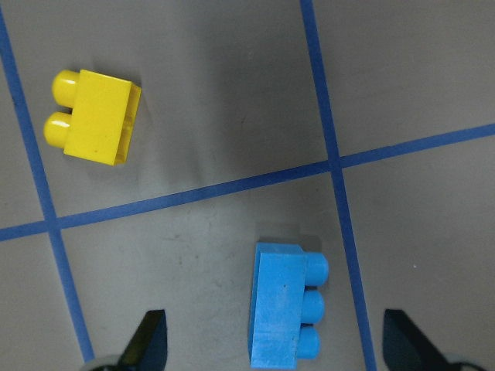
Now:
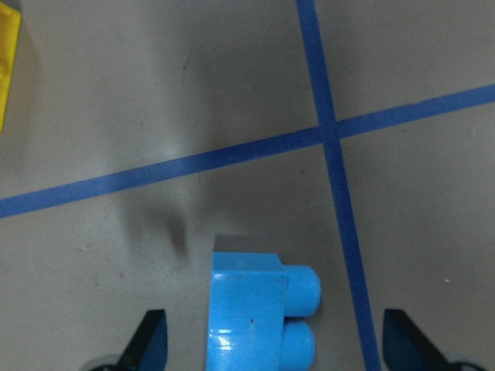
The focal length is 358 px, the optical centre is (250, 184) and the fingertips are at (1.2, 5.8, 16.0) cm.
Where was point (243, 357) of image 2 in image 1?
[278, 311]
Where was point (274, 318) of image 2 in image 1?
[298, 285]
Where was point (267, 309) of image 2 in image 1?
[294, 279]
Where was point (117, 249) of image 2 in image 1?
[195, 239]
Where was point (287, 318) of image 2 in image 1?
[306, 287]
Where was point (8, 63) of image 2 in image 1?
[132, 119]
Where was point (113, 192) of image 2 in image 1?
[193, 201]
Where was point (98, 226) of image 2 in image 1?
[183, 224]
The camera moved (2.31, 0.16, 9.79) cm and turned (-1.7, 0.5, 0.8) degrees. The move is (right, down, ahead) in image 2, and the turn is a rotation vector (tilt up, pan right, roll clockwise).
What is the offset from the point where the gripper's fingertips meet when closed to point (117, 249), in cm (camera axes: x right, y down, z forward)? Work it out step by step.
In image 1: (195, 239)
Lens distortion: small
With the camera's turn undone = (195, 239) rotated by (1.7, -0.5, -0.8) degrees = (193, 229)
Disparity in x = 193 - 117 = 76 px
Pixels from centre = 193 - 250 = -57 px
Depth = (focal length * move right - pixels from centre * move ahead) / disparity = (358 * 2.31 - (-57) * 9.79) / 76 = (826.98 - (-558.03)) / 76 = 1385.01 / 76 = 18.2 cm
Right of the camera = (x - centre x) * depth / focal length = (117 - 250) * 18.2 / 358 = -6.8 cm
Down from the camera = (y - centre y) * depth / focal length = (249 - 184) * 18.2 / 358 = 3.3 cm
Offset = (right, down, depth) - fingertips = (-6.8, 3.3, 18.2) - (1.2, 5.8, 16.0) = (-8.0, -2.5, 2.2) cm
Would the fingertips close on that exact spot? no
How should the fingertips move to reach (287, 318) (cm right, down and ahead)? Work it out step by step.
In image 1: (306, 287)
Lens distortion: small
With the camera's turn undone = (306, 287) rotated by (1.7, -0.5, -0.8) degrees = (304, 275)
Disparity in y = 275 - 318 = -43 px
Pixels from centre = 275 - 184 = 91 px
Depth = (focal length * move down - pixels from centre * move ahead) / disparity = (358 * 0.16 - 91 * 9.79) / (-43) = (57.28 - 890.89) / (-43) = -833.61 / (-43) = 19.4 cm
Right of the camera = (x - centre x) * depth / focal length = (287 - 250) * 19.4 / 358 = 2.0 cm
Down from the camera = (y - centre y) * depth / focal length = (318 - 184) * 19.4 / 358 = 7.3 cm
Offset = (right, down, depth) - fingertips = (2.0, 7.3, 19.4) - (1.2, 5.8, 16.0) = (0.8, 1.5, 3.4) cm
Would the fingertips close on that exact spot? no
